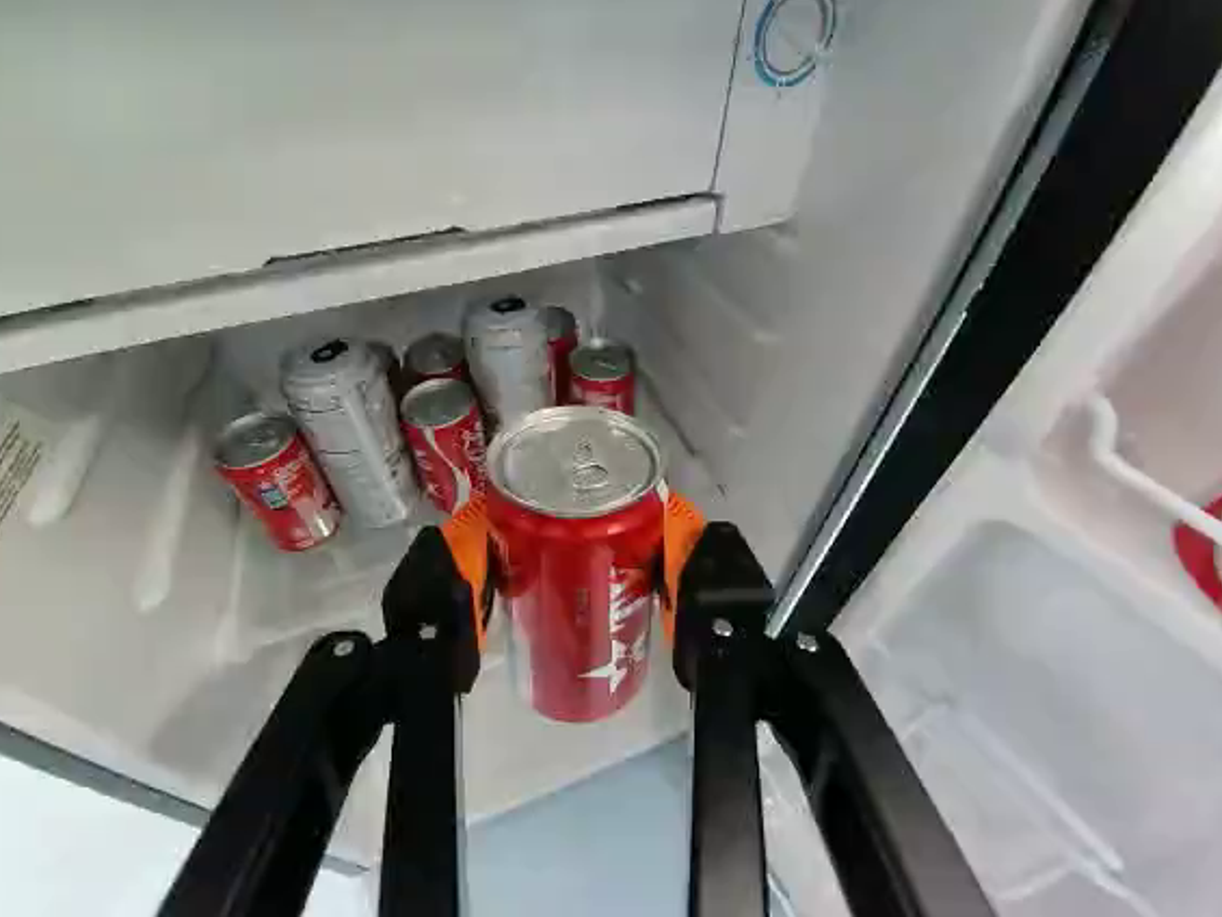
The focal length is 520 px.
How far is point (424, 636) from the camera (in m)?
0.12
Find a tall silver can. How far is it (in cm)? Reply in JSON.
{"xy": [336, 392], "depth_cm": 32.9}
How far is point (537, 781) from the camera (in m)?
0.61
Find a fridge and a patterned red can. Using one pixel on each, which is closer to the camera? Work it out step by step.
Fridge: pixel (881, 154), depth ≈ 22.3 cm
Patterned red can: pixel (442, 424), depth ≈ 37.0 cm
Comparison: 22.3 < 37.0
Closer to the camera: fridge
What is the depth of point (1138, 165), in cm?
15.2
